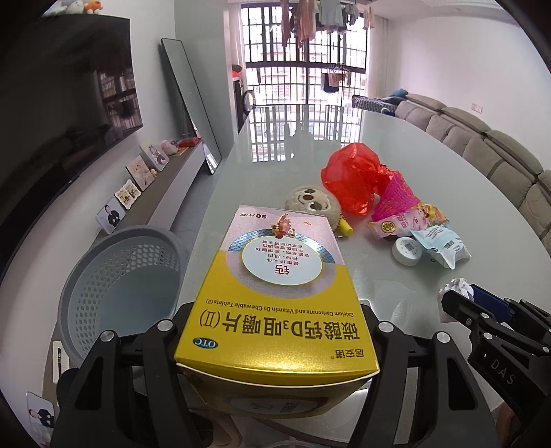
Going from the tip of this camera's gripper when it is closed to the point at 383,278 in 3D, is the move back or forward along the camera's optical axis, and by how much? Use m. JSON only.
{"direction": "forward", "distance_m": 0.075}

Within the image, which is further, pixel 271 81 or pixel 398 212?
pixel 271 81

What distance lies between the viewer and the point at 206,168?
2006 mm

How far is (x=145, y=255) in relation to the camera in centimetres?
34.5

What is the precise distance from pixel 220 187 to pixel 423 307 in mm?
348

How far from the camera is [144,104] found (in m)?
1.120

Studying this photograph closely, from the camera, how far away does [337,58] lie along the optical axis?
9.136 feet

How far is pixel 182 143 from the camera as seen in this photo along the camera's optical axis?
1527 millimetres

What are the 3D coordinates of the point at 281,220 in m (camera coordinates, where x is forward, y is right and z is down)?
(0.130, 0.004, -0.007)

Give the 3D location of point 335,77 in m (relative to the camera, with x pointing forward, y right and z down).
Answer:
(2.598, 0.940, -2.423)

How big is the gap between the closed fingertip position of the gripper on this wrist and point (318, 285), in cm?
5.0

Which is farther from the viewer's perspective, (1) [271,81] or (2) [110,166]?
(1) [271,81]

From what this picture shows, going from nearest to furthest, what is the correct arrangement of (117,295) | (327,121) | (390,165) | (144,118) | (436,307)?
(436,307)
(117,295)
(390,165)
(327,121)
(144,118)

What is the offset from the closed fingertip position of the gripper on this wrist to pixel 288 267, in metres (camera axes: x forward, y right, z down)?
(-0.037, 0.006, -0.018)

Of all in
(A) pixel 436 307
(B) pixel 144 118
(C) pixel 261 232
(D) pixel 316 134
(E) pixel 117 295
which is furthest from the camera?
(B) pixel 144 118

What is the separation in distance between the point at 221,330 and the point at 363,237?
230 millimetres

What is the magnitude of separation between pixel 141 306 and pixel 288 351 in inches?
17.62

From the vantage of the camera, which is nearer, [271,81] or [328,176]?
[328,176]

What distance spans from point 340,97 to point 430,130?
1989 millimetres

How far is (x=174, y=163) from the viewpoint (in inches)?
52.06

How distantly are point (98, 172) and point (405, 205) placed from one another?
48.37 inches

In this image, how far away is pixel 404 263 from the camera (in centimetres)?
21.3

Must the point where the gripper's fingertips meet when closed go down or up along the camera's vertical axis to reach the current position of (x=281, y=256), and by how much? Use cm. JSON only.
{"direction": "up", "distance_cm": 2.3}

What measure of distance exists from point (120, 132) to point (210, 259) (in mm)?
1131

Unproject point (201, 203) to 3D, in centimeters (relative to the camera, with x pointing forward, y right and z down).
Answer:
(161.6, -59.5, -22.1)

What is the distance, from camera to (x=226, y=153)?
228.6 cm

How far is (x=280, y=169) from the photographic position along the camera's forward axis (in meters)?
0.395
